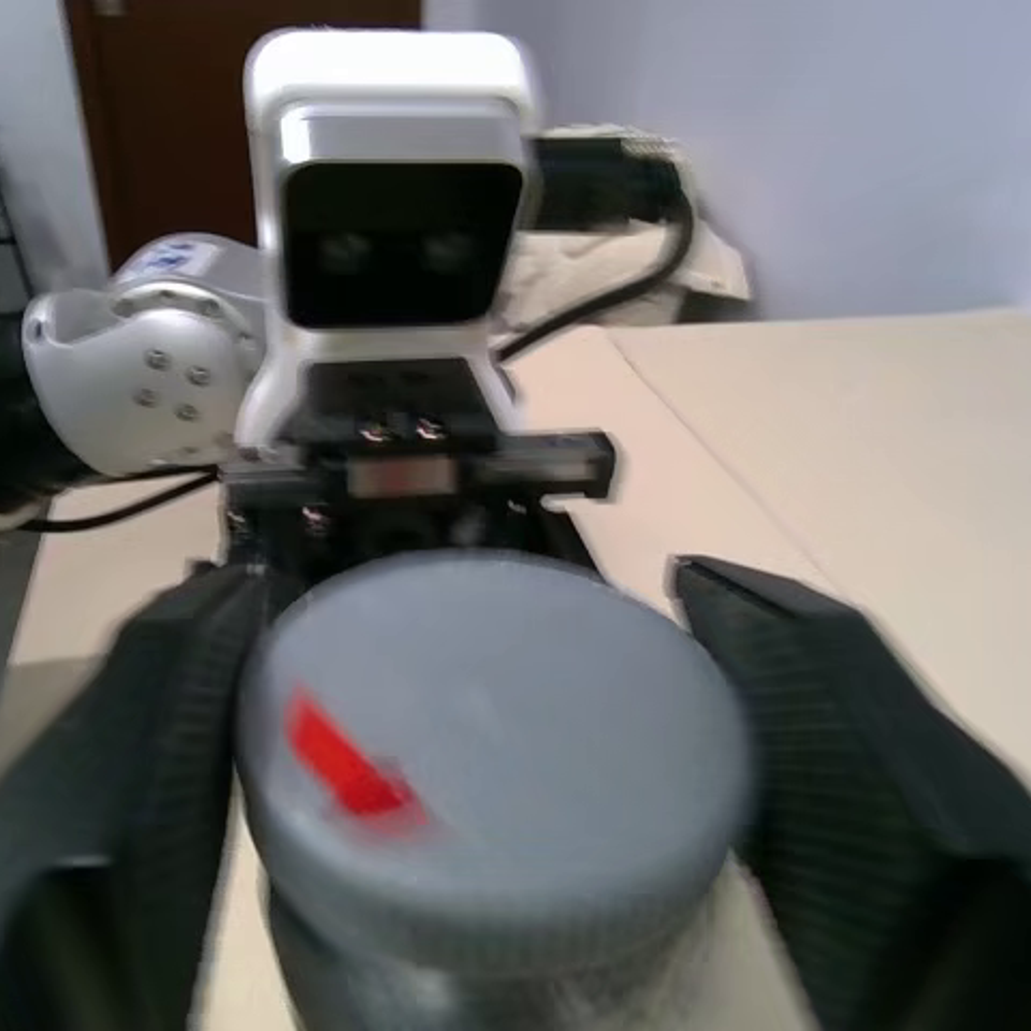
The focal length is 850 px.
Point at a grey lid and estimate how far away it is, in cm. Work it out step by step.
Position in the image: (561, 735)
Endpoints: (241, 762), (748, 762)
Size in the image = 748 − 241 = 507 px
Actual size ≈ 4.4 cm
Depth = focal length × actual size / size in the image = 850 × 4.4 / 507 = 7.4 cm
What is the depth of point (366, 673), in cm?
7.8
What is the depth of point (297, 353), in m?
0.179
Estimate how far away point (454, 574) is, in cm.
9.3
